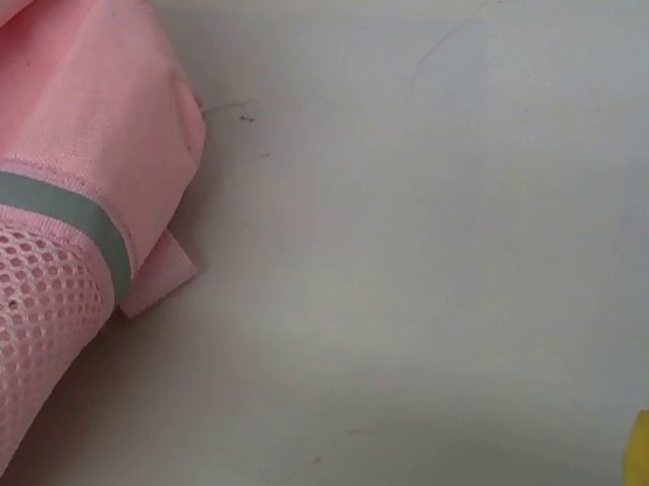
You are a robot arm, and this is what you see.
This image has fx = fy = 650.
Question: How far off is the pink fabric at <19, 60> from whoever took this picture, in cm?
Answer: 19.1

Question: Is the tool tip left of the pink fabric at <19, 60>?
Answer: No

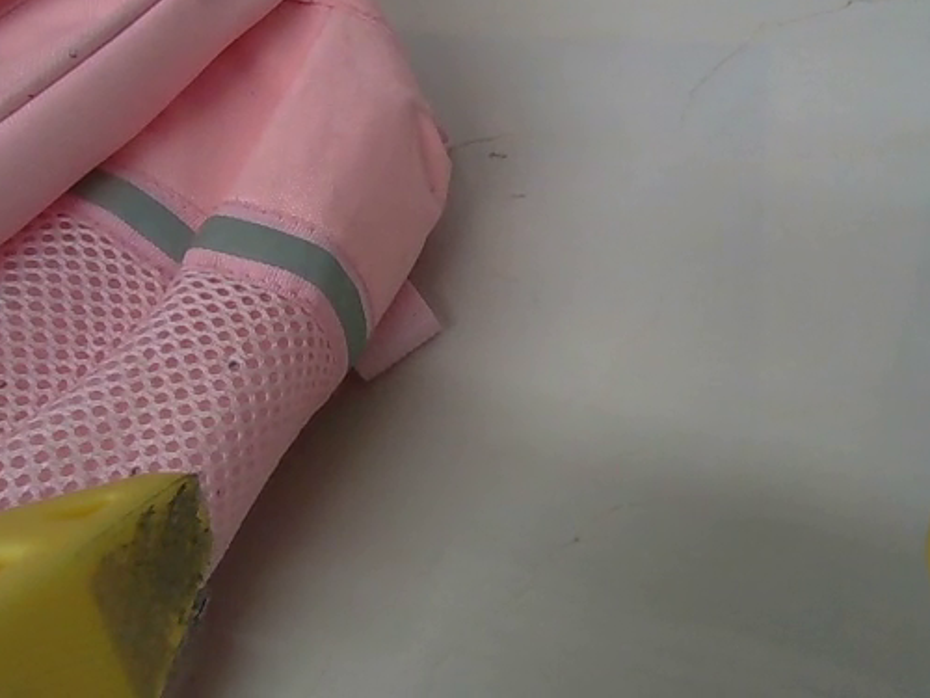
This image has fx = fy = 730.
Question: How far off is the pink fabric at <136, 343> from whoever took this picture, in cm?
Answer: 14.3

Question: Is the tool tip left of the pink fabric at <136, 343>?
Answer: No

